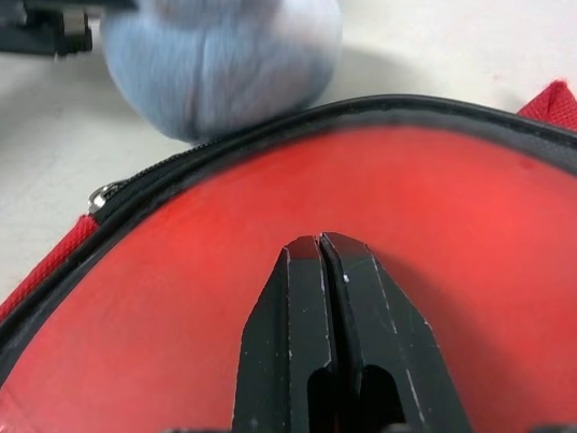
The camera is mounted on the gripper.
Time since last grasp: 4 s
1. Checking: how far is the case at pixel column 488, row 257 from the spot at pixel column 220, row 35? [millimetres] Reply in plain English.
As the crow flies, the case at pixel column 488, row 257 to the spot at pixel column 220, row 35 is 88 millimeters.
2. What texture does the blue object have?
Soft and fuzzy
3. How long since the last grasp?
4 s
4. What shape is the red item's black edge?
The black edge is curved like an arc.
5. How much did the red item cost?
Can't tell from the photo
